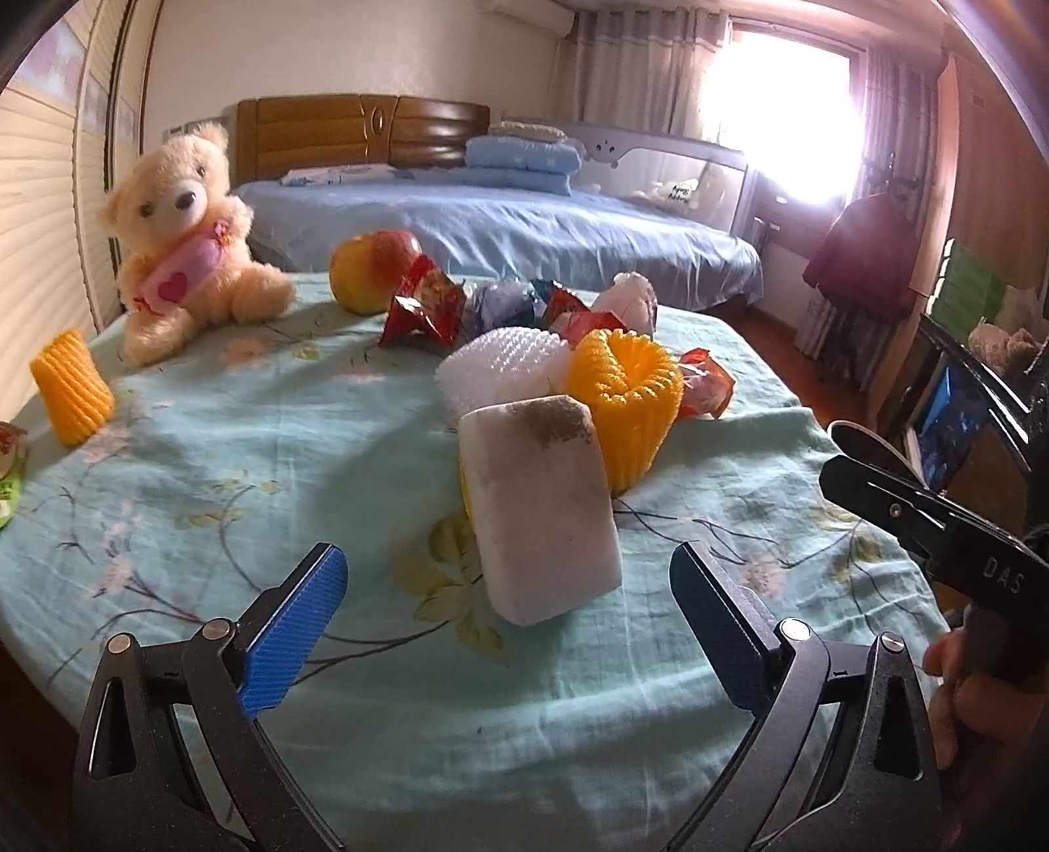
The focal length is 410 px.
[request] Explaining to a person looking back at the camera: is the teddy bear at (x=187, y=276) on their right or left relative to the red wrapper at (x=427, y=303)?
(A) right
(B) left
[reply] (A) right
[request] If the arm reached for the image centre instead of the teddy bear, which way would it need to shift to reach the teddy bear, right or left?
(A) left
(B) right
[reply] (A) left
[request] Using only one horizontal arrow key, which one, right or left, walks a crosshair from the dirty white sponge block at (x=533, y=468) onto the apple?
(A) right
(B) left
[reply] (B) left
[request] Does `assert z(the red wrapper) >= z(the dirty white sponge block at (x=533, y=468))` pass, with z the distance along the camera's optical axis?
(A) yes
(B) no
[reply] (A) yes
[request] To shift the view from the dirty white sponge block at (x=533, y=468) toward the apple, should the camera pan left or right?
(A) right
(B) left
[reply] (B) left
